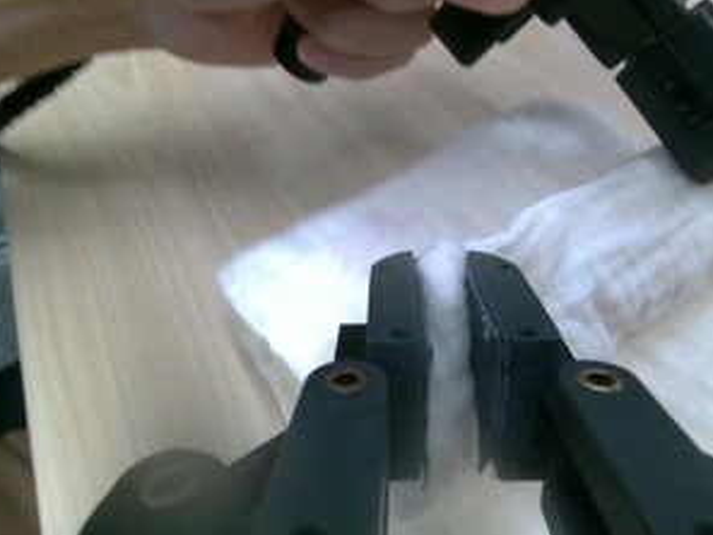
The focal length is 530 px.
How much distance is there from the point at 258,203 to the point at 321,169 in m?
0.029

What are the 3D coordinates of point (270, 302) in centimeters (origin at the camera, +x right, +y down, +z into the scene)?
(-2.8, 1.2, 17.6)

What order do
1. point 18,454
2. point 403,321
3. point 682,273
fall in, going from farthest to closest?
1. point 18,454
2. point 682,273
3. point 403,321

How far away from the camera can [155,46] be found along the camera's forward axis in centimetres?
18.8

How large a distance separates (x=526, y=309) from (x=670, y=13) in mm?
84

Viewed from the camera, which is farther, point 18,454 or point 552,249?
point 18,454

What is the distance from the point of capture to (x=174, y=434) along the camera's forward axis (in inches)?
6.47

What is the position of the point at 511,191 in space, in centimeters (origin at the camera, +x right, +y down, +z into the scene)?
(5.8, -2.8, 19.1)

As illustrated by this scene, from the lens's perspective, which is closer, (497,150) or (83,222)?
(497,150)

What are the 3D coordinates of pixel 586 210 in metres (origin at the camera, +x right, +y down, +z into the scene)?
(0.066, -0.016, 0.146)

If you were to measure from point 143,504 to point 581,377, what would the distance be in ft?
0.176

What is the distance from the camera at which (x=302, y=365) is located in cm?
15.6

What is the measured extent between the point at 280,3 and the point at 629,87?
11.0 centimetres

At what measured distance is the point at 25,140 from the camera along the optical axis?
277 millimetres

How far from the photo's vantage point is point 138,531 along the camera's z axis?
2.01 inches

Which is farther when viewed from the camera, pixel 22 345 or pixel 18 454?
pixel 18 454

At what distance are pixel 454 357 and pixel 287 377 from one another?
78 mm

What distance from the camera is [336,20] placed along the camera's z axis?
0.158 m

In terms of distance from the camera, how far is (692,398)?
12.6 cm

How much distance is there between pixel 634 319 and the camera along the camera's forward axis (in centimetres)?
13.6

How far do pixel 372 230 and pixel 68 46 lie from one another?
12.4 centimetres

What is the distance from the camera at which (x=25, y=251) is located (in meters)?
0.227

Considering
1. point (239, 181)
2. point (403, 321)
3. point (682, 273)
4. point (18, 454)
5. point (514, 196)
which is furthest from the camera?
point (18, 454)
